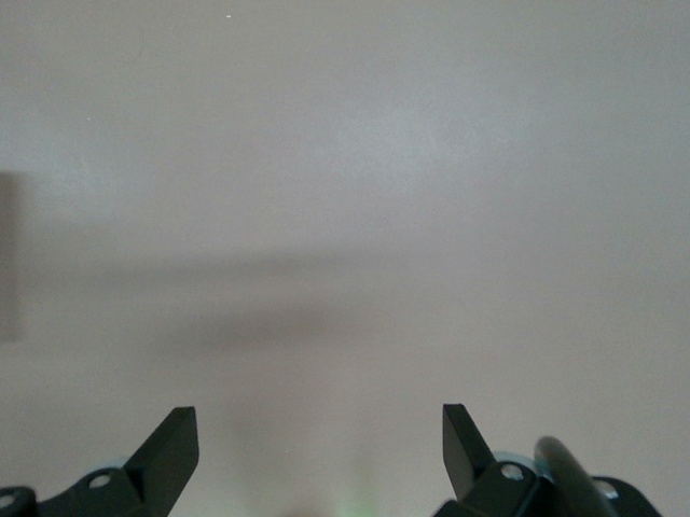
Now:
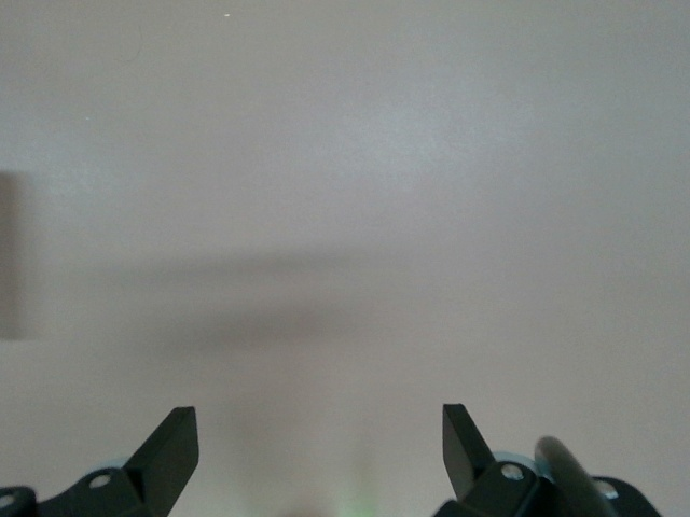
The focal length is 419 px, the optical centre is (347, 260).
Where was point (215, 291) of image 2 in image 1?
[215, 291]
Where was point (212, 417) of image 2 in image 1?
[213, 417]
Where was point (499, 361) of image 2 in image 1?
[499, 361]
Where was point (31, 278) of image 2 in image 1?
[32, 278]
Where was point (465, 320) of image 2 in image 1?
[465, 321]
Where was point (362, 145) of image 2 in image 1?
[363, 146]
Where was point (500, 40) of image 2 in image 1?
[501, 42]
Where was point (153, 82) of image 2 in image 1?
[154, 83]
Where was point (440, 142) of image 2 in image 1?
[440, 143]
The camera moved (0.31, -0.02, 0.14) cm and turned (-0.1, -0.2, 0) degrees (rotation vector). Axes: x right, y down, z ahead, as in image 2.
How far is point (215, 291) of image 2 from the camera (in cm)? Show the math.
Match in image 1: (215, 291)
Lens distortion: small
Corrected for the turn = (215, 291) rotated by (0.1, 0.2, 0) degrees = (217, 290)
Shift in x = 217 - 215 = 2 px, too small to triangulate
Estimated depth ≈ 61.7 cm
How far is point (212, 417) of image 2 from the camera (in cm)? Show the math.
Match in image 1: (213, 417)
Lens distortion: small
Corrected for the turn = (213, 417) rotated by (0.1, 0.2, 0) degrees = (215, 416)
Shift in x = 215 - 212 = 3 px, too small to triangulate
Estimated depth ≈ 64.7 cm
